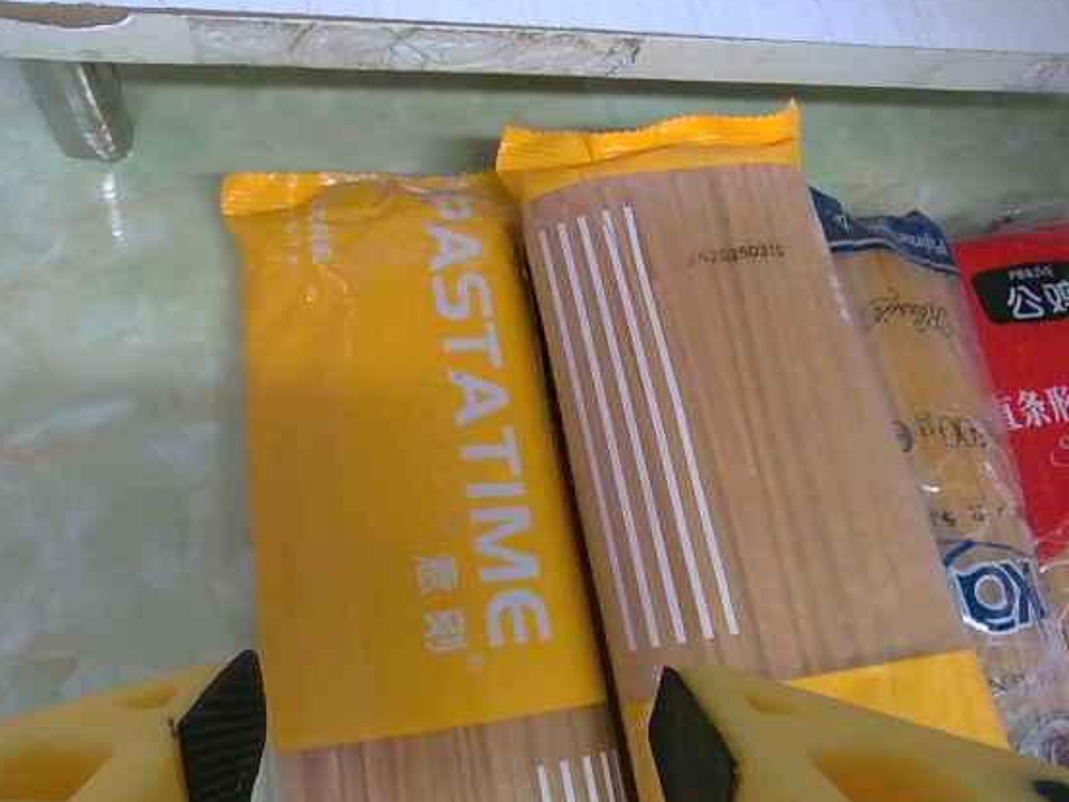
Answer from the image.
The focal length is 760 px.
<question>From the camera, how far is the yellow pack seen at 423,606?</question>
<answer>0.173 meters</answer>
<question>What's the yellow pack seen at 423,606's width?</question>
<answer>0.077 meters</answer>
